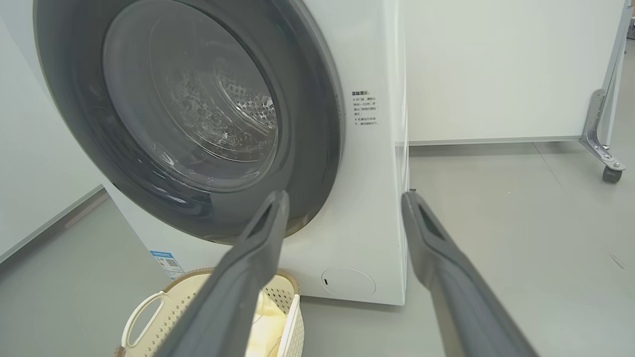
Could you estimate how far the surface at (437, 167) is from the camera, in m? Depth: 0.984 m.
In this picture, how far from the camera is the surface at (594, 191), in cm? 73.7 cm or so.
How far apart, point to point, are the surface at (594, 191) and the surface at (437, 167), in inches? 16.8 in or so.
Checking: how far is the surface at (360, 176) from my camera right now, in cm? It's roughly 40.1 cm from the lens.
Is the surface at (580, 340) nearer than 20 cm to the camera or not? nope
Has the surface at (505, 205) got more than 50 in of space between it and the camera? nope
